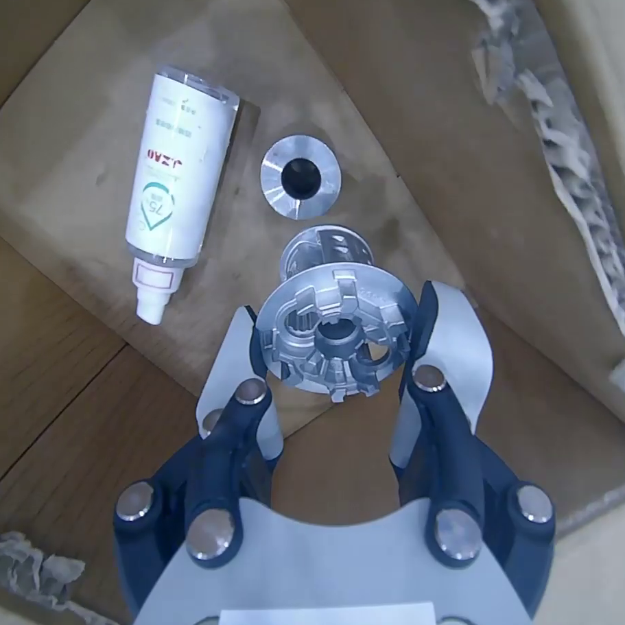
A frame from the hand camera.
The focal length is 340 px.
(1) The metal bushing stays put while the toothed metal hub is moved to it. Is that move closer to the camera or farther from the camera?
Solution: farther
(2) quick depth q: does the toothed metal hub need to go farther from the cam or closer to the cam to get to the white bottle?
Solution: farther
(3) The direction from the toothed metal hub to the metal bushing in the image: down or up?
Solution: up
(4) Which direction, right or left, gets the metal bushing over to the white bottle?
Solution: left
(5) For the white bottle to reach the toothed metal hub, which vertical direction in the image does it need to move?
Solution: down
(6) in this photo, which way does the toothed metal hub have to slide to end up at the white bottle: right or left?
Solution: left
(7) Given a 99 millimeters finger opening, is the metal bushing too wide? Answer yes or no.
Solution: no
